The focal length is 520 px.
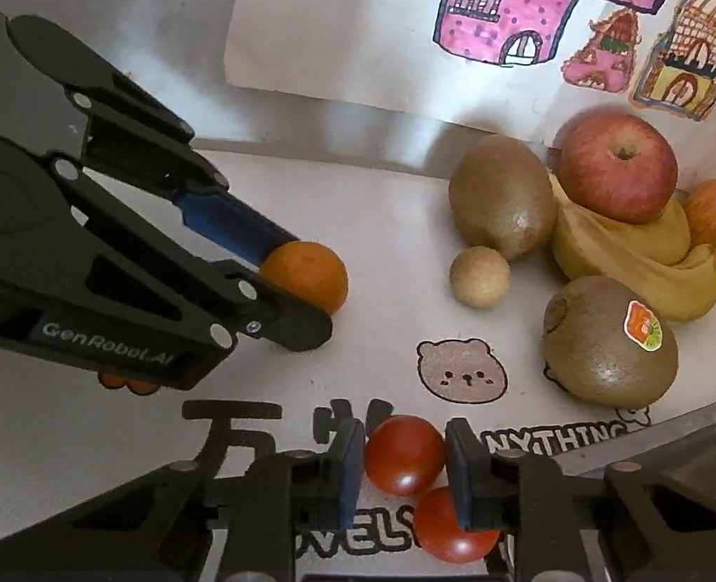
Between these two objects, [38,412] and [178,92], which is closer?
[38,412]

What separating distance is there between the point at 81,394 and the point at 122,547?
11.6 cm

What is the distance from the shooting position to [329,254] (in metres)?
0.196

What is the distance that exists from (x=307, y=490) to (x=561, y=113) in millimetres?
273

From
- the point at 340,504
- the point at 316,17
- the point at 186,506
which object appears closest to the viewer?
the point at 186,506

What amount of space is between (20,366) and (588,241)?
246 mm

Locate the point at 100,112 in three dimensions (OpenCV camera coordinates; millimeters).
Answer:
(-80, -55, 143)

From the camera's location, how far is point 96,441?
5.87 inches

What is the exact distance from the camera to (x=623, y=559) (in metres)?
0.066

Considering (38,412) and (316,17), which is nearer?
(38,412)

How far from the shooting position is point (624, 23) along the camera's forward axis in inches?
9.64

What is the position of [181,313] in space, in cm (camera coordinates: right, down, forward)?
(-4.1, 0.5, 11.7)

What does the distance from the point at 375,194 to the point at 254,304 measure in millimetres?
139

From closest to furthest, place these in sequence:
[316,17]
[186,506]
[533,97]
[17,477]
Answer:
[186,506] < [17,477] < [316,17] < [533,97]

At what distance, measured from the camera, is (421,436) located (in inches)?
5.55

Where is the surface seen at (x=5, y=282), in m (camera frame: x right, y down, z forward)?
(-0.064, -0.002, 0.080)

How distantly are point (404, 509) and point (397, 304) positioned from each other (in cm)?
9.4

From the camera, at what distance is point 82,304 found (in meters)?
0.093

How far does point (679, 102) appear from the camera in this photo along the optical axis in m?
0.287

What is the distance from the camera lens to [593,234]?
0.236 meters

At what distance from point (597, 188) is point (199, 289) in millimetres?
228

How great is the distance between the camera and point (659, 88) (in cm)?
27.9

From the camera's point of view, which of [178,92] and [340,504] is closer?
[340,504]
